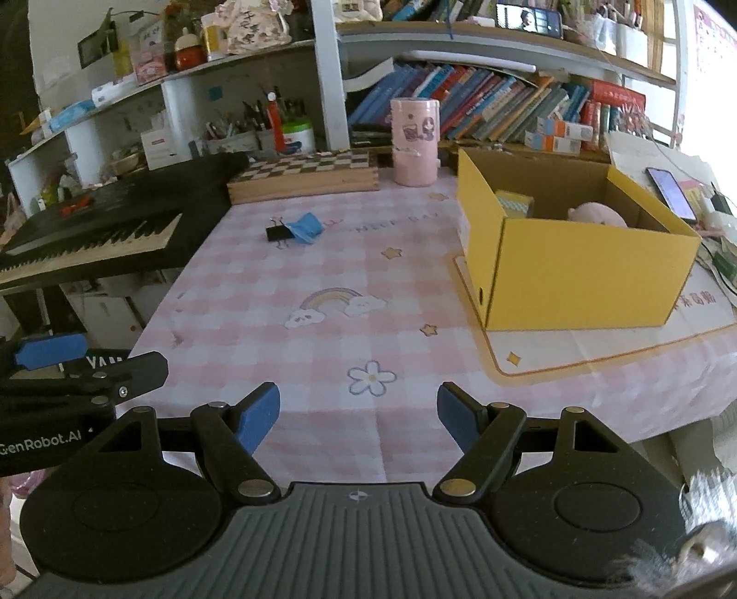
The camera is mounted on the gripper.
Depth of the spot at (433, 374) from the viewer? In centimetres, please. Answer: The depth is 28 centimetres.
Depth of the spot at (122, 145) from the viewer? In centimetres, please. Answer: The depth is 91 centimetres.
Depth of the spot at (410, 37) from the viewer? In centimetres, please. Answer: The depth is 61 centimetres.
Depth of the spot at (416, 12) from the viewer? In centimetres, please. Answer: The depth is 56 centimetres.
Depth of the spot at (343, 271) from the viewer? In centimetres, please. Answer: The depth is 41 centimetres.
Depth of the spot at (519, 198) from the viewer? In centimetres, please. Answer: The depth is 35 centimetres.
